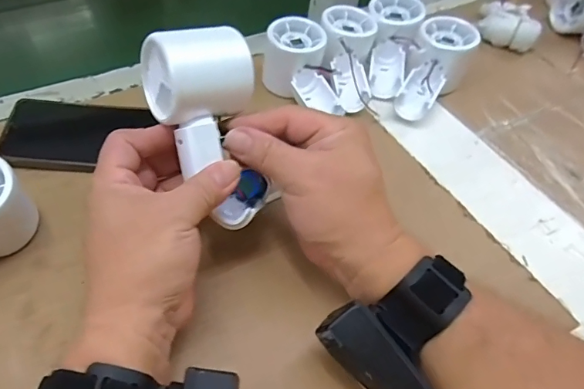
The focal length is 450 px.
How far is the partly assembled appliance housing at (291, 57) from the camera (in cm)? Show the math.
Endpoints: (311, 20), (312, 107)
Real size ≈ 8.5 cm
Size in the image = √((312 - 311)² + (107 - 20)²) = 87 px
Distance from the camera = focal length · real size / size in the image = 450 · 8.5 / 87 = 44.0 cm
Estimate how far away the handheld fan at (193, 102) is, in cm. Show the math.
Endpoints: (191, 29), (231, 230)
Real size ≈ 14.1 cm
Size in the image = √((231 - 191)² + (230 - 29)²) = 205 px
Distance from the camera = focal length · real size / size in the image = 450 · 14.1 / 205 = 31.0 cm
